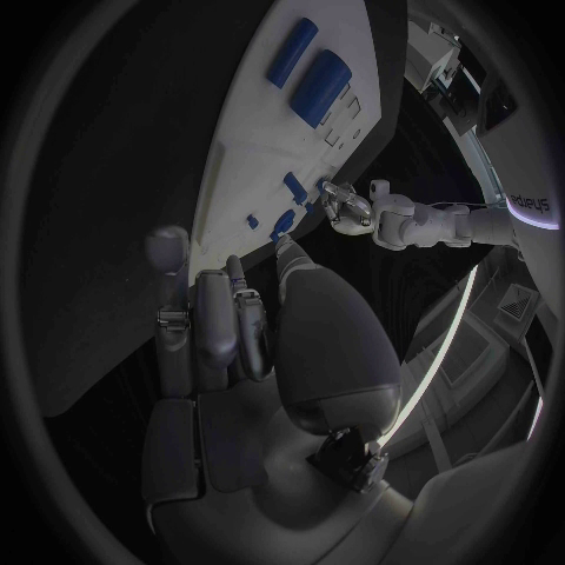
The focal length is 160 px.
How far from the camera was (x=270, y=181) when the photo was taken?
18.7 cm

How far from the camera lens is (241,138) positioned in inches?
4.79

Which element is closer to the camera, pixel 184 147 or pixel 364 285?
pixel 184 147

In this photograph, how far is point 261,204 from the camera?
0.712 feet

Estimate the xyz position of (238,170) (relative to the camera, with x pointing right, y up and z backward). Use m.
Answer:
(-0.039, 0.086, -0.134)

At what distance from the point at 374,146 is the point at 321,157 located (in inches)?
15.28

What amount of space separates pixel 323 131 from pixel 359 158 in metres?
0.376

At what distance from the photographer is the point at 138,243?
0.120m

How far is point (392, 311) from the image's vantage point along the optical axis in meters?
0.790

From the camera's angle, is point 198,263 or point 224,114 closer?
point 224,114

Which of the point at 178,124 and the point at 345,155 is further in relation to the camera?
the point at 345,155

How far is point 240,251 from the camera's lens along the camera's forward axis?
32.4 cm

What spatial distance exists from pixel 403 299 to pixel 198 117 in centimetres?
107.0

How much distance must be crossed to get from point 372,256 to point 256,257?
66.6cm

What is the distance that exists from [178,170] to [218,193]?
1.69 inches

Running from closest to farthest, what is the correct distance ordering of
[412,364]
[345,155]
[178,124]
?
[178,124], [345,155], [412,364]

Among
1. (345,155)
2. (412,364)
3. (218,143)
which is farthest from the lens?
(412,364)

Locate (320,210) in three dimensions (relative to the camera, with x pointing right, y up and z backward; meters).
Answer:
(0.173, 0.237, -0.612)

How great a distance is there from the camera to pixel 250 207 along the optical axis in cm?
20.1

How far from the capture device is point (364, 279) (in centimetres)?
81.2

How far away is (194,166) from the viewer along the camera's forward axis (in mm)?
118

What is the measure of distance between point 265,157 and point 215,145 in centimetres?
5.5

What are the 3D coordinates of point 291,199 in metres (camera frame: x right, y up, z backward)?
(0.026, 0.134, -0.304)
